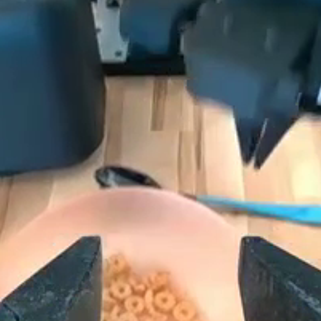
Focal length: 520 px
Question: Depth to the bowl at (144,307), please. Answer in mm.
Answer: About 378mm.

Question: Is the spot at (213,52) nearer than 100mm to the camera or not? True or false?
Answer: False.

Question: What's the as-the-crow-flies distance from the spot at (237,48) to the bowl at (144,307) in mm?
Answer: About 222mm.

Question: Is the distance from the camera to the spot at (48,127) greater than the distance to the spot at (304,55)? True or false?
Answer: True.

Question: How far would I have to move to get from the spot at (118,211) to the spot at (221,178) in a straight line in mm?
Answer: About 119mm.

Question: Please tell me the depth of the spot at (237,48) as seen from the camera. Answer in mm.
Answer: About 225mm.

